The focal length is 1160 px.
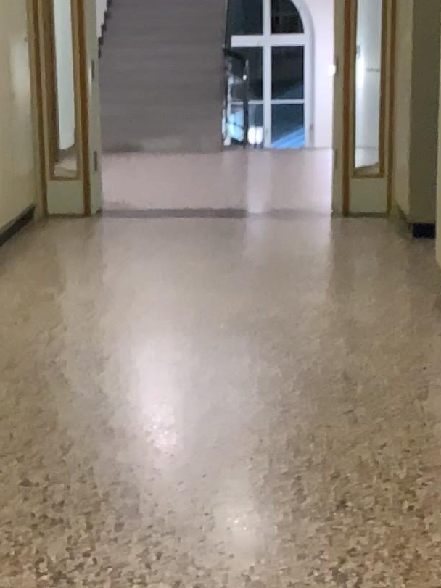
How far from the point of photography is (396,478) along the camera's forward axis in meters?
3.71

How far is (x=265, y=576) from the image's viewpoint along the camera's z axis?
10.2ft

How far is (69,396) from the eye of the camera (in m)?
4.49

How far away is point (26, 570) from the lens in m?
3.12
